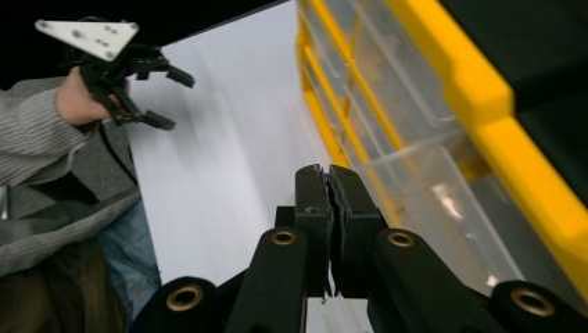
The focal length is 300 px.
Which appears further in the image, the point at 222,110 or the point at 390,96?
the point at 222,110

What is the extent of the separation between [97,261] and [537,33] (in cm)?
60.2

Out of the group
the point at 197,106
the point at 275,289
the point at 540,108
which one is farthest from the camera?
the point at 197,106

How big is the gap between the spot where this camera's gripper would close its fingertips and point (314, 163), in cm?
35.4

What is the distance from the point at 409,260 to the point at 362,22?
7.78 inches

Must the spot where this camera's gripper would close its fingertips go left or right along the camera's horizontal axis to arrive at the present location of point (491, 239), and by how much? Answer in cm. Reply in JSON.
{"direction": "right", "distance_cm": 7.7}

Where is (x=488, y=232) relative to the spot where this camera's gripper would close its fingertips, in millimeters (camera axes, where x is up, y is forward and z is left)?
(-22, 18, -76)

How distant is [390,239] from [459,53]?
10.8 centimetres

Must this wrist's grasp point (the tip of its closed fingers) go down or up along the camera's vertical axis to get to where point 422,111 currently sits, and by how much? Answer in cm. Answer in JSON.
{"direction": "up", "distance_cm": 3.9}

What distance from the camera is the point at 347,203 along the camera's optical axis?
3.19 inches

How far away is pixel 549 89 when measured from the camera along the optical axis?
0.419 ft

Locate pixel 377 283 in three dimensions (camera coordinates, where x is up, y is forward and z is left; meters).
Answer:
(-0.028, 0.071, -0.020)

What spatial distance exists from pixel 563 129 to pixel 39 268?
2.064 feet

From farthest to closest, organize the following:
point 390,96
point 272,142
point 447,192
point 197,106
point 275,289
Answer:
point 197,106
point 272,142
point 390,96
point 447,192
point 275,289

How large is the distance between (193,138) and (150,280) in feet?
0.84

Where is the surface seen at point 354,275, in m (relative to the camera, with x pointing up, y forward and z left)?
(-0.029, 0.079, -0.016)

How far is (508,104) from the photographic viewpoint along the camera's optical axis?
0.415ft

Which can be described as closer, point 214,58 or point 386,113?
point 386,113

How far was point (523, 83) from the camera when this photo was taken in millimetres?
125

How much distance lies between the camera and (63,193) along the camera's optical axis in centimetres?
61.1

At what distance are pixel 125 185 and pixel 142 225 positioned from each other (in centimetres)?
78.8

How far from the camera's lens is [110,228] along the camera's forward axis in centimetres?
55.1

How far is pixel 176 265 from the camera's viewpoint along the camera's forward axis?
42.1 centimetres

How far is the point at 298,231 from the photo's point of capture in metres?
0.07

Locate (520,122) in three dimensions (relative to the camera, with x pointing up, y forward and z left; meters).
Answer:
(0.019, 0.129, -0.098)

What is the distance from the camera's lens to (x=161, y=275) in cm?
41.8

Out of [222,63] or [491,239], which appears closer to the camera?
[491,239]
